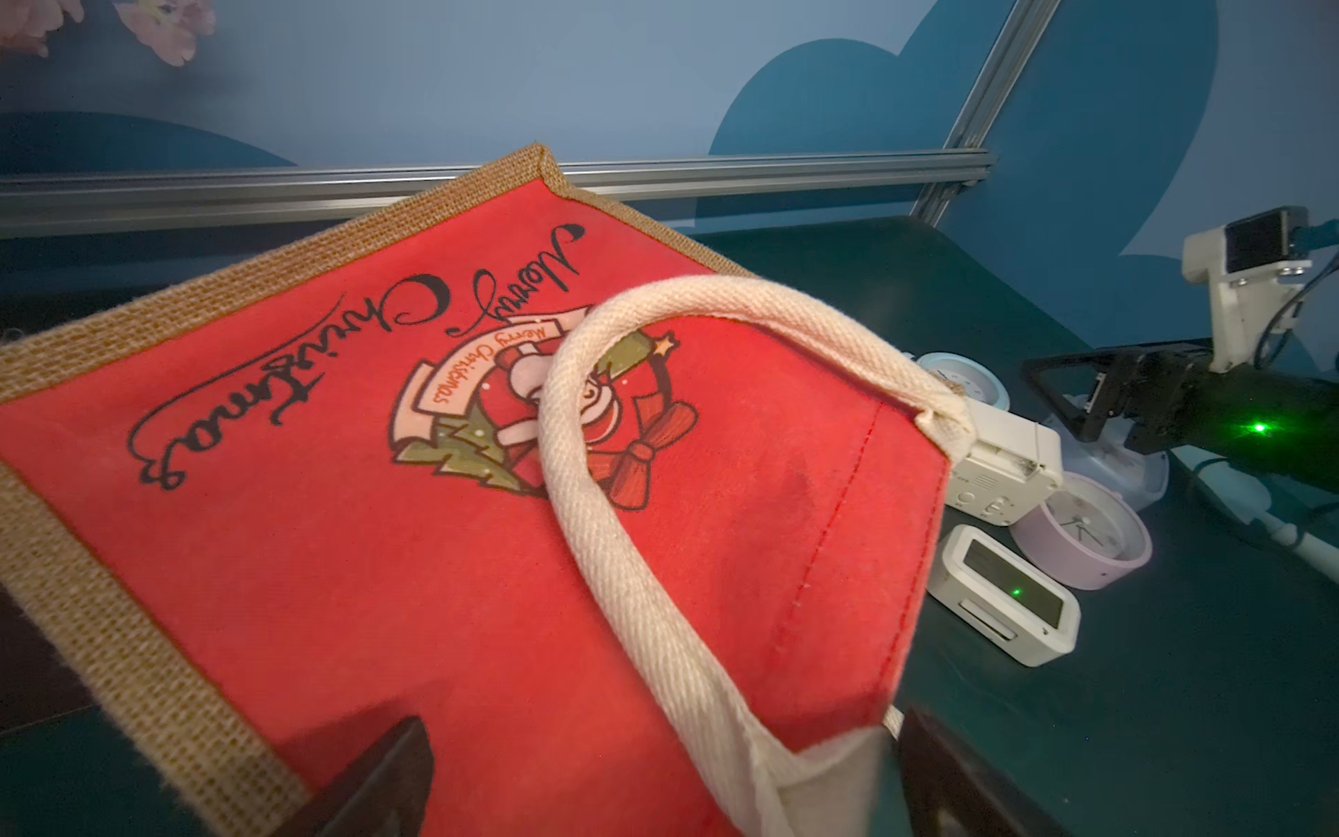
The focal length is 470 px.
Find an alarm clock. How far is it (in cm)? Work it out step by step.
Pixel: (987, 585)
Endpoints: (981, 633), (1029, 563)
Apparent size = √((1029 - 981)² + (633 - 563)²) = 85 px
Actual size ≈ 5.6 cm
Distance from the camera = focal length · actual size / apparent size = 470 · 5.6 / 85 = 31.0 cm
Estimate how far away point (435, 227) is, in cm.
20.4
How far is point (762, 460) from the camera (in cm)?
14.7
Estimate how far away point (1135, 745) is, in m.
0.289
